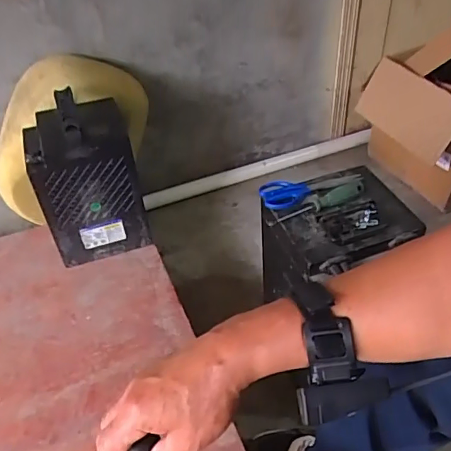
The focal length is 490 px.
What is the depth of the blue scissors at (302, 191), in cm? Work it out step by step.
Edges: (260, 198), (359, 189)
True size parallel to the image plane ≈ 15.6 cm
Size in the image = √((359 − 260)² + (198 − 189)²) = 99 px
Depth = focal length × true size / size in the image = 490 × 15.6 / 99 = 77.2 cm
